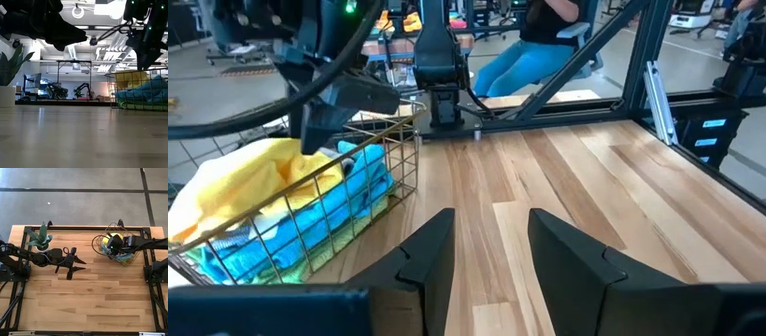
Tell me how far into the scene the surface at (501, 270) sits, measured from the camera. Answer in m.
I'd say 0.311m.

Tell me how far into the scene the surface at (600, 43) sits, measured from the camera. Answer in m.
I'd say 0.504m.

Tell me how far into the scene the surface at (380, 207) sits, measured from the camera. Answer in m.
I'd say 0.378m.

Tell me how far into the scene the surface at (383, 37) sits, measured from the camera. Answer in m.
I'd say 1.466m.

